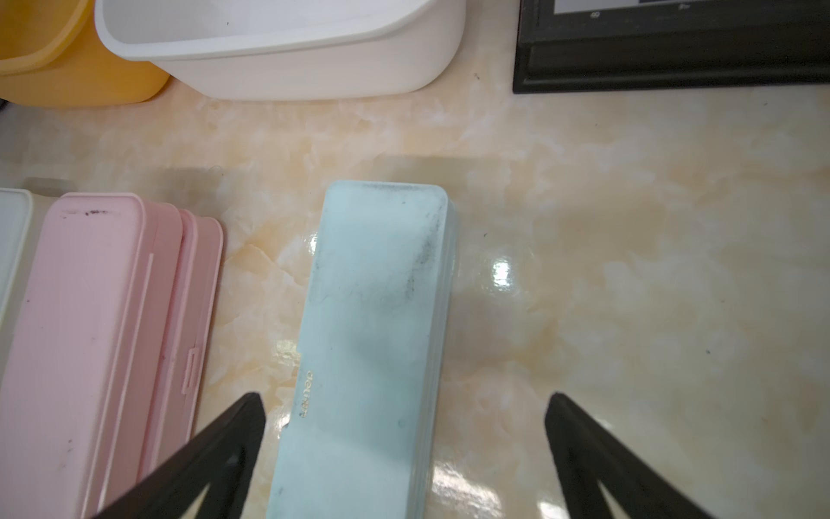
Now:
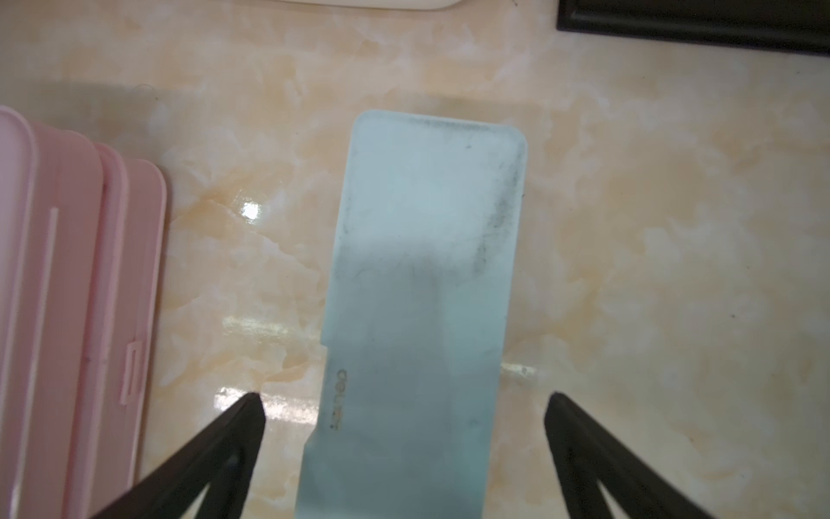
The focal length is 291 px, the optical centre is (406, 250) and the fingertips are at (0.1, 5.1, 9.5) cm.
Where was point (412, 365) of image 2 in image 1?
[358, 370]
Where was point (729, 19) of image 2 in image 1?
[675, 66]
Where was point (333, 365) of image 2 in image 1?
[304, 368]
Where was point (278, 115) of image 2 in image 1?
[298, 180]
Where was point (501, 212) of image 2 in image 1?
[426, 251]
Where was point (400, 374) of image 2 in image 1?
[349, 377]
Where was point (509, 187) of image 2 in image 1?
[433, 232]
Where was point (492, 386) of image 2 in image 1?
[418, 392]
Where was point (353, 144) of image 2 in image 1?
[325, 205]
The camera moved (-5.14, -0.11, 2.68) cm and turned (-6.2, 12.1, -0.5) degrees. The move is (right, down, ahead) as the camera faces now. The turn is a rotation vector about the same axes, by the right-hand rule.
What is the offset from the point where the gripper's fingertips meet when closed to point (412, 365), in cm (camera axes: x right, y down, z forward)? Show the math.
Match in image 1: (358, 370)
Lens distortion: small
Without the rotation = (358, 370) rotated by (6.2, -12.1, 0.5) degrees = (294, 340)
Parallax in x = 294 - 412 = -118 px
Pixels from centre = 294 - 406 = -112 px
Depth = (focal length * move right - pixels from centre * move ahead) / parallax = (291 * (-5.14) - (-112) * 2.68) / (-118) = (-1495.74 - (-300.16)) / (-118) = -1195.58 / (-118) = 10.1 cm
Right of the camera ~ 0.2 cm
Down from the camera ~ 3.8 cm
Offset = (right, down, depth) - fingertips = (0.2, 3.8, 10.1) - (0.1, 5.1, 9.5) = (0.1, -1.3, 0.6) cm
Would closing now pinch that exact spot? maybe
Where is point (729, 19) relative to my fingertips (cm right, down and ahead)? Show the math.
Match in image 1: (675, 66)
Lens distortion: small
Without the rotation = (675, 66) rotated by (6.2, -12.1, 0.5) degrees = (593, 54)
Parallax in x = 593 - 729 = -136 px
Pixels from centre = 593 - 406 = 187 px
Depth = (focal length * move right - pixels from centre * move ahead) / parallax = (291 * (-5.14) - 187 * 2.68) / (-136) = (-1495.74 - 501.16) / (-136) = -1996.9 / (-136) = 14.7 cm
Right of the camera ~ 16.5 cm
Down from the camera ~ -10.9 cm
Offset = (right, down, depth) - fingertips = (16.5, -10.9, 14.7) - (0.1, 5.1, 9.5) = (16.4, -16.0, 5.2) cm
Would closing now pinch that exact spot? no
